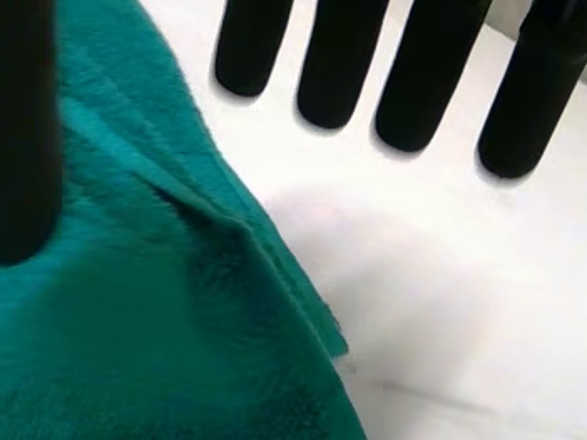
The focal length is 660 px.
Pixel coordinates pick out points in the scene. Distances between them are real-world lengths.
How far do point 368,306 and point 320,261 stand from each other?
2.6 cm

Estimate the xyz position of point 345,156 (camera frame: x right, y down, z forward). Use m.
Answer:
(0.025, -0.031, 0.321)

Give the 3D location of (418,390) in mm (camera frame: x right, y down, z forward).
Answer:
(44, 59, 231)

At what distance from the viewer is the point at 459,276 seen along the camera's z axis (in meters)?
0.28

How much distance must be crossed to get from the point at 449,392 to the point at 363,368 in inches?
1.28

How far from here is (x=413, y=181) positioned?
0.33 meters

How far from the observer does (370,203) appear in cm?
29.9

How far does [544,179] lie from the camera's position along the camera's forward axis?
0.38 meters

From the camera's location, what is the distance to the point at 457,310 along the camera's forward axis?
26.8cm

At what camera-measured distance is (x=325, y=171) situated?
30.6 cm

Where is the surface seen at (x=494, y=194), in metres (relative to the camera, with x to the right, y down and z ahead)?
(0.102, -0.013, 0.338)

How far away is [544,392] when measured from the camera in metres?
0.25

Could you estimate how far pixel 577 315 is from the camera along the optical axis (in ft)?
0.96

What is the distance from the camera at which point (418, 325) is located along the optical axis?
0.25 metres

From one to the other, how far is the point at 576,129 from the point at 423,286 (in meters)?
0.28
